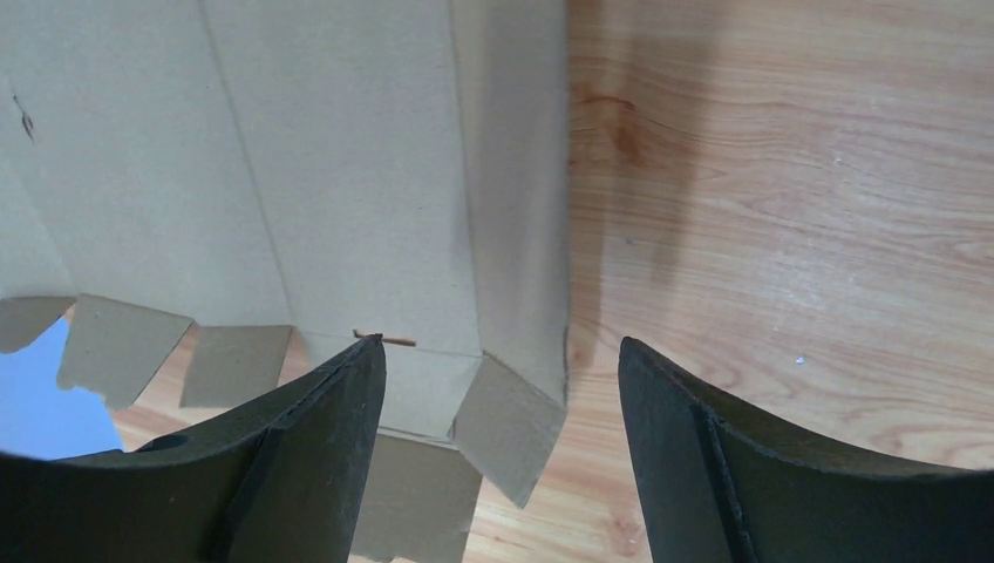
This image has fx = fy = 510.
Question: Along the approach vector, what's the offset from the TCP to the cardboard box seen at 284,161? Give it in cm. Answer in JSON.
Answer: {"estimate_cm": 6.6}

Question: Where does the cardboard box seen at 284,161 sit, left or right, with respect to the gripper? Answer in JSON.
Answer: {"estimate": "left"}

